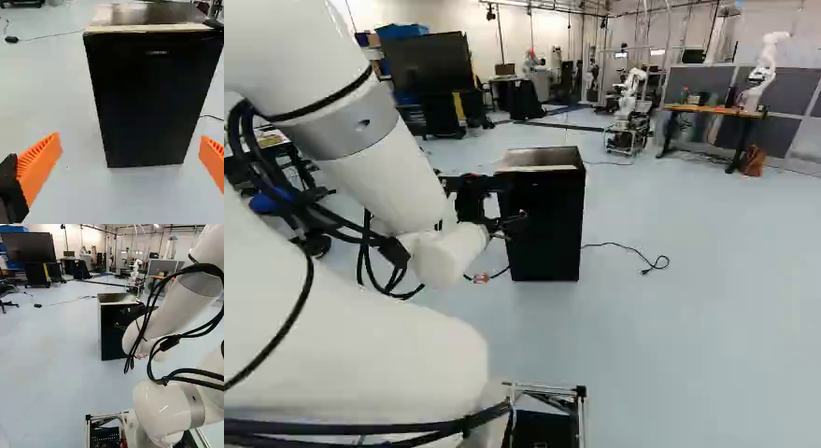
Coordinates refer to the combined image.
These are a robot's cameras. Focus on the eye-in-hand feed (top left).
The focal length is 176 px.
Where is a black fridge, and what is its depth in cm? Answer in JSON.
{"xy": [154, 93], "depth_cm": 71.1}
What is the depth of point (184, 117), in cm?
81.4
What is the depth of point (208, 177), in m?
1.00
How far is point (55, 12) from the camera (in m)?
3.88
